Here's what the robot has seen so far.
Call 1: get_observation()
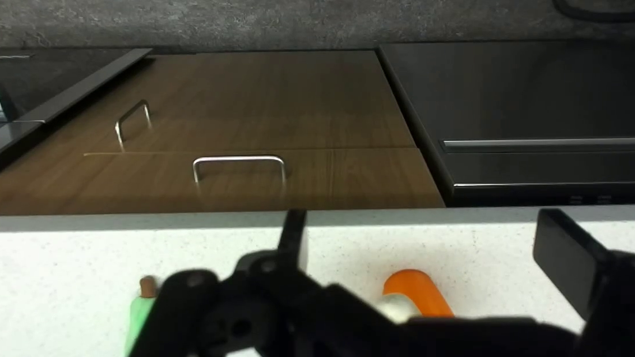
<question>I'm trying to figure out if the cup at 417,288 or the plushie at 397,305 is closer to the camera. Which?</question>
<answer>the plushie</answer>
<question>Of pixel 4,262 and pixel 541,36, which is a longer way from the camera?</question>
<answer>pixel 541,36</answer>
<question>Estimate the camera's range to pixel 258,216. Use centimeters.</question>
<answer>41 centimeters</answer>
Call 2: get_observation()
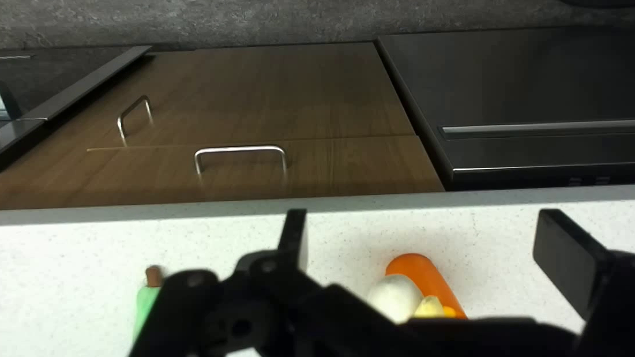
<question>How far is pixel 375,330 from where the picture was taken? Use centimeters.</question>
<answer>9 centimeters</answer>
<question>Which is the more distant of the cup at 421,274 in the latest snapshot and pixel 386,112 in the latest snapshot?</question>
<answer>pixel 386,112 in the latest snapshot</answer>
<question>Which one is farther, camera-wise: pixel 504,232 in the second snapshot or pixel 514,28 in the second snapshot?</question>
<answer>pixel 514,28 in the second snapshot</answer>
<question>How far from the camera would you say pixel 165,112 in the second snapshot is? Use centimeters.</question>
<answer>70 centimeters</answer>
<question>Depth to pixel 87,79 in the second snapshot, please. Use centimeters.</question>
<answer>81 centimeters</answer>
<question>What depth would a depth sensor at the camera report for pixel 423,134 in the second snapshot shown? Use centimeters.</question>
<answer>56 centimeters</answer>
